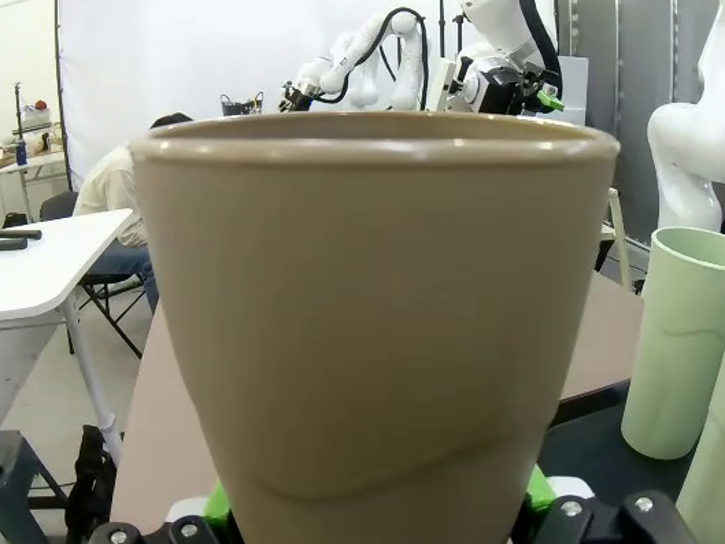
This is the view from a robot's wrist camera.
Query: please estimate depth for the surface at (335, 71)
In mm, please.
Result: It's roughly 1904mm from the lens.
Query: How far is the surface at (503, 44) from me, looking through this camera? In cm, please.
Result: 68.9cm, roughly.
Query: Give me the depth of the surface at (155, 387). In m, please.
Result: Around 0.425m.
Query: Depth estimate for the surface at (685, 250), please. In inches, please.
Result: It's roughly 12.1in from the lens.
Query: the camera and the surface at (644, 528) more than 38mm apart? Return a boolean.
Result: true
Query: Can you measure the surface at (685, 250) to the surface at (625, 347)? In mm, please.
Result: I get 179mm.
